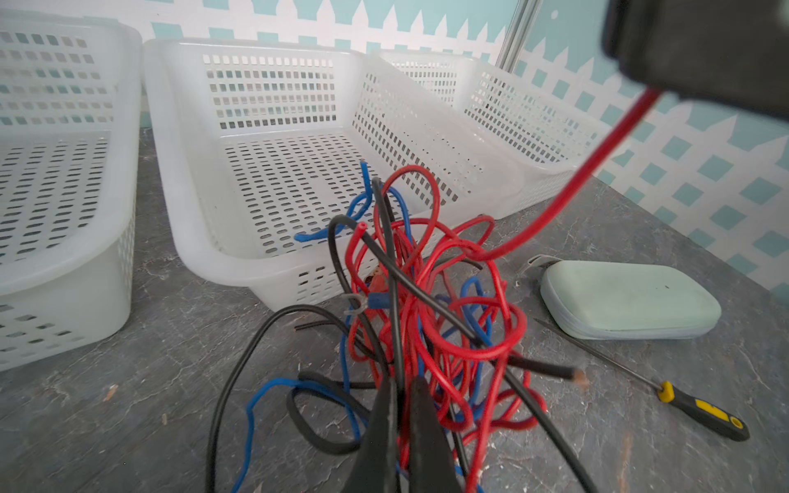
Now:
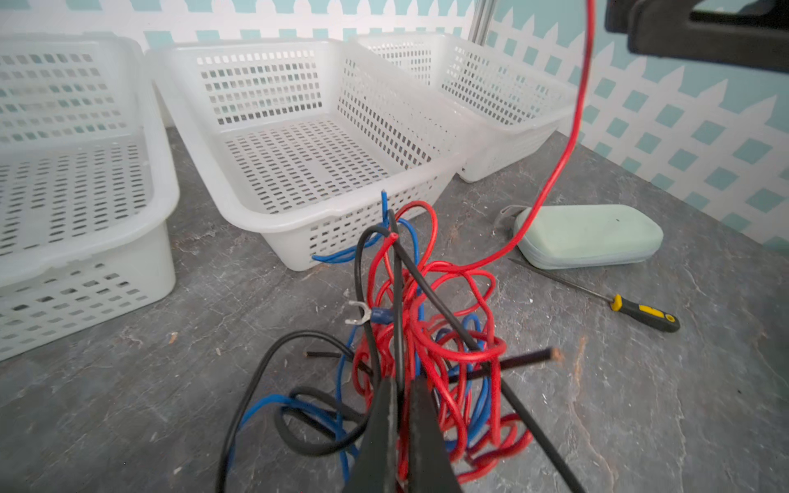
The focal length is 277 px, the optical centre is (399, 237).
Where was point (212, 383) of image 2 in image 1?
[146, 468]
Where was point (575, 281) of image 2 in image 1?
[613, 356]
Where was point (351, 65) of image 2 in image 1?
[372, 80]
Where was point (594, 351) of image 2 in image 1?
[642, 458]
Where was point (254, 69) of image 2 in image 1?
[266, 74]
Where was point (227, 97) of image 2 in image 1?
[233, 100]
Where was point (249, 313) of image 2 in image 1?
[214, 366]
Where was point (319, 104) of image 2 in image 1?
[333, 117]
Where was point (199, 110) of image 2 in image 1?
[198, 111]
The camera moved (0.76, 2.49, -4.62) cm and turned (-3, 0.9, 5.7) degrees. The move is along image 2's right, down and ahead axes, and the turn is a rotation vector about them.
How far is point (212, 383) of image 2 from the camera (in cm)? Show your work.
Match in image 1: (146, 468)
Lens distortion: small, but non-square pixels can throw off triangulation
Estimated depth ≈ 20.5 cm
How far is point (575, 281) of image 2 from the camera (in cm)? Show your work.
Match in image 1: (613, 356)
Lens distortion: small
Corrected for the turn = (613, 356) rotated by (3, -0.9, -5.7) degrees = (612, 317)
Disparity in x = 612 - 575 = 37 px
Pixels from centre = 612 - 399 = 213 px
Depth = (focal length · move right - pixels from centre · move ahead) / disparity = (277 · 0.76 - 213 · (-4.62)) / 37 = (210.52 - (-984.06)) / 37 = 1194.58 / 37 = 32.3 cm
